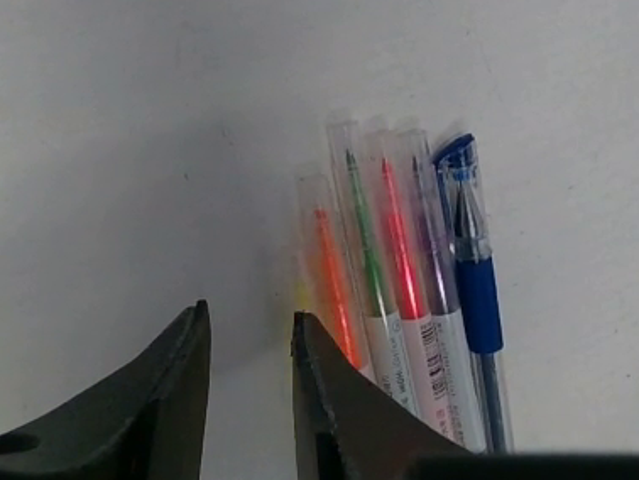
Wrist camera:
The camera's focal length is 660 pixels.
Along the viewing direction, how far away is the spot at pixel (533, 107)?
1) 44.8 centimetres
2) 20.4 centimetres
2
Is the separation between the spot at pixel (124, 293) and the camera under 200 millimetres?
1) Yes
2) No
1
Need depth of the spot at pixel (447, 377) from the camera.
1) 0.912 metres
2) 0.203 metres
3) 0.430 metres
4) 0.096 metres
2
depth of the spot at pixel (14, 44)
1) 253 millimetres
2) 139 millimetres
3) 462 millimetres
2
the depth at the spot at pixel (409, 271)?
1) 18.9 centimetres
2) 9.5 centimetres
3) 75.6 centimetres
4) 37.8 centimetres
1
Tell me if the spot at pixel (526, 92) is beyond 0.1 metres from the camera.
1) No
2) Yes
2
